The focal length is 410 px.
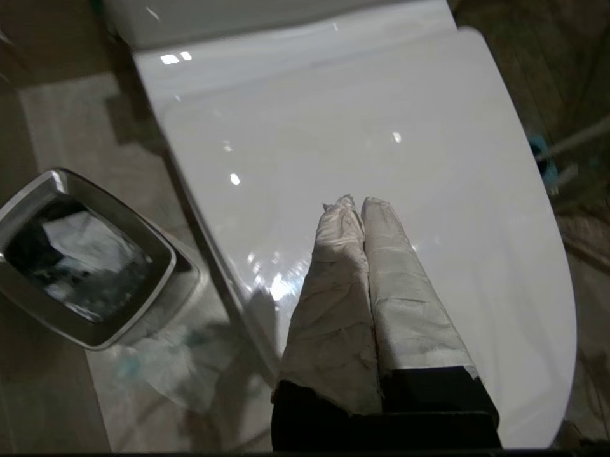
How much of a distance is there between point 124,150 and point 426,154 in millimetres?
613

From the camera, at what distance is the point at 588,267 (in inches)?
35.81

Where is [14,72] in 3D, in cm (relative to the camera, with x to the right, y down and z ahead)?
(-49.0, -26.3, 71.3)

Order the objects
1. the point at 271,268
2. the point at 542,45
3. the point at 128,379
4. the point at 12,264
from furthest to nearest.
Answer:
the point at 542,45
the point at 128,379
the point at 12,264
the point at 271,268

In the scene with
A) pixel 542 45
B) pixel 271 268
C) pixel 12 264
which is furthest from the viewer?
pixel 542 45

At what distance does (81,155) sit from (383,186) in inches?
24.93

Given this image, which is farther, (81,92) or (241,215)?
(81,92)

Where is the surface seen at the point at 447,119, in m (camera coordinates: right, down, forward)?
(0.170, -0.130, 0.486)

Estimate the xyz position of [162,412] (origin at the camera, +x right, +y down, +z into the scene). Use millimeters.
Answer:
(-253, 329, 742)

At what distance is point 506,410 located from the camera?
1.418 feet

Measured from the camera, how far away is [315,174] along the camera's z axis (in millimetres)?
447

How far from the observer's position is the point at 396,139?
0.470m

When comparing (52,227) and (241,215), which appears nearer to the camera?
(241,215)

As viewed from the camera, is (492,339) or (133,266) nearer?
(492,339)

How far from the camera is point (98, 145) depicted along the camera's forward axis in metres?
0.821

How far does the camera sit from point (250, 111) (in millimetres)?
449

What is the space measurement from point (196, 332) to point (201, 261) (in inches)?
5.21

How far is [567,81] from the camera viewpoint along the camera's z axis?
0.999m

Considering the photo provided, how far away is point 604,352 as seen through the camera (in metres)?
0.875

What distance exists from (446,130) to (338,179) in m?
0.148

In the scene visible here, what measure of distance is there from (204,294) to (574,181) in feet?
2.319

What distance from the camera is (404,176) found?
464 mm

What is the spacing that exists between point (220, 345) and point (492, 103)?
59.5 centimetres
